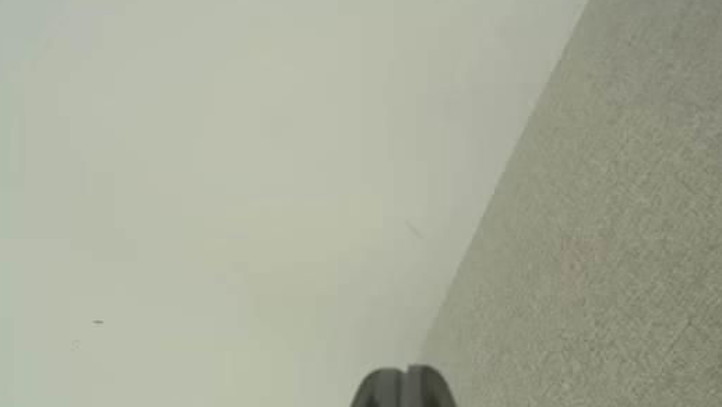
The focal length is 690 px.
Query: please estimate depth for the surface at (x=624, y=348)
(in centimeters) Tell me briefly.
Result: It's about 24.0cm away.
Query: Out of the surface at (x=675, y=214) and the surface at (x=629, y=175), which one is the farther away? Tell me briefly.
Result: The farther one is the surface at (x=629, y=175).
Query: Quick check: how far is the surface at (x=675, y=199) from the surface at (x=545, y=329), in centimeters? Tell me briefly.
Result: Roughly 8.1cm in a straight line.
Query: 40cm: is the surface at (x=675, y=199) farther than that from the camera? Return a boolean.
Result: False
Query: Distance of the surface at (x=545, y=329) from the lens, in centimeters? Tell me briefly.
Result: 29.8cm, roughly.
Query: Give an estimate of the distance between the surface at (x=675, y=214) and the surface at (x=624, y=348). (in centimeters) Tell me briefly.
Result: 5.2cm
